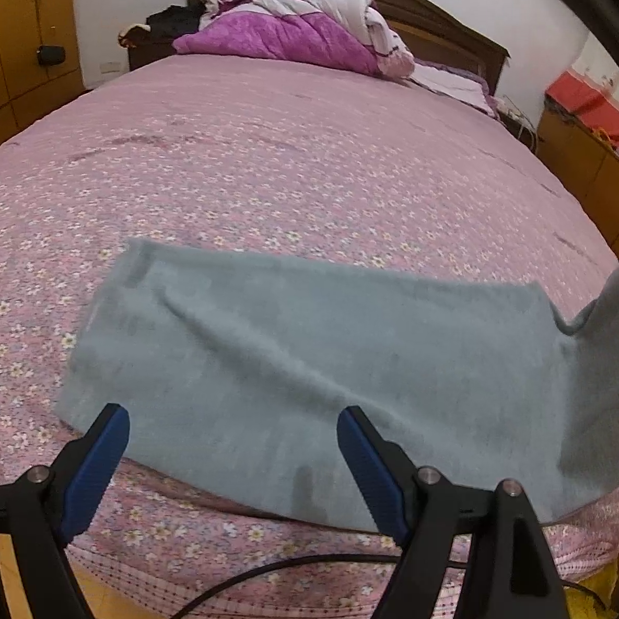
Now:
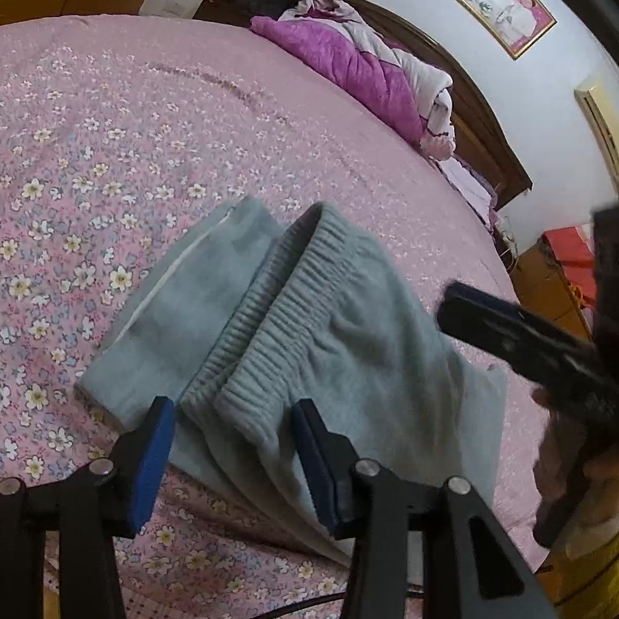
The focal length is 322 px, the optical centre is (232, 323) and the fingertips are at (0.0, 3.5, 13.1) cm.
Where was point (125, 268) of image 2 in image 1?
[71, 333]
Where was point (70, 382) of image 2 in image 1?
[56, 417]
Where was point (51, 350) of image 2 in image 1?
[42, 401]
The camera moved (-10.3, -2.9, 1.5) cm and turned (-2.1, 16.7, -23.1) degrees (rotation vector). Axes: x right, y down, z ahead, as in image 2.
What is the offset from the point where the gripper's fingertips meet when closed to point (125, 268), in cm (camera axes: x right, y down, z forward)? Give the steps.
In image 1: (71, 333)
Lens distortion: too large to triangulate
Depth by eye ≈ 14.2 cm
Right of the camera ≈ -4.9 cm
Down from the camera ≈ -2.5 cm
Offset = (right, down, depth) − fingertips = (-4.9, -2.5, 14.2) − (0.0, 3.5, 13.1) = (-4.9, -6.0, 1.1) cm
Between the fingers? no
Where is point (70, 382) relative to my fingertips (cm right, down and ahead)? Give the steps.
In image 1: (56, 417)
Lens distortion: too large to triangulate
Depth by eye ≈ 12.3 cm
Right of the camera ≈ -6.9 cm
Down from the camera ≈ 2.5 cm
Offset = (right, down, depth) − fingertips = (-6.9, 2.5, 12.3) − (0.0, 3.5, 13.1) = (-6.9, -1.0, -0.8) cm
Between the fingers? no
